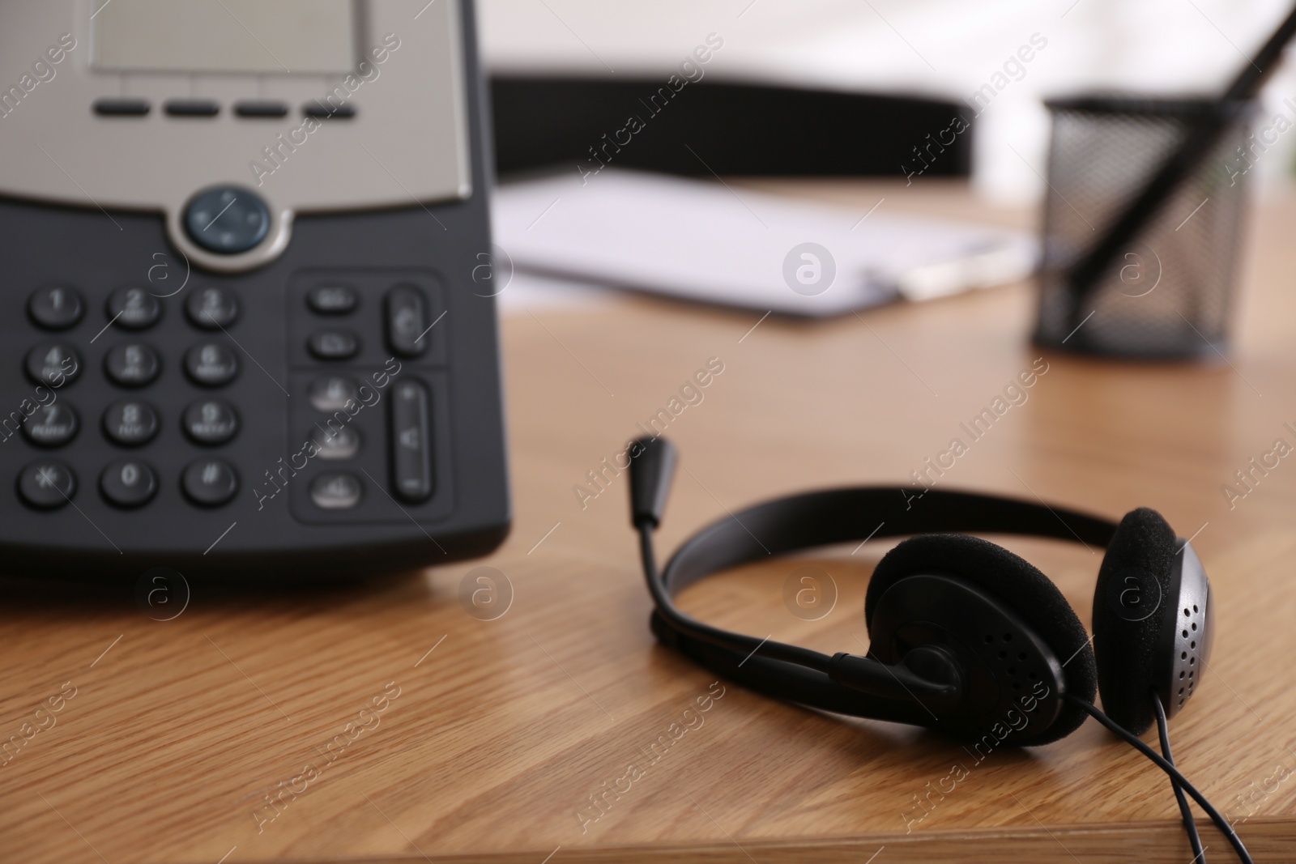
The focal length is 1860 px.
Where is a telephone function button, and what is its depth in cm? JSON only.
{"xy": [411, 443], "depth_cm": 45.4}
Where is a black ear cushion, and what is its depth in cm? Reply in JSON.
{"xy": [1012, 593], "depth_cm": 39.8}
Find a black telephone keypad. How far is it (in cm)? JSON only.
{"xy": [323, 364], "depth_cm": 45.7}
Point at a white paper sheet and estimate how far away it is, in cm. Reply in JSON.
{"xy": [742, 242], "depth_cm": 82.6}
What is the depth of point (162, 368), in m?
0.45
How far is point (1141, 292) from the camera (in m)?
0.66
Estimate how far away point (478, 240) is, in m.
0.47
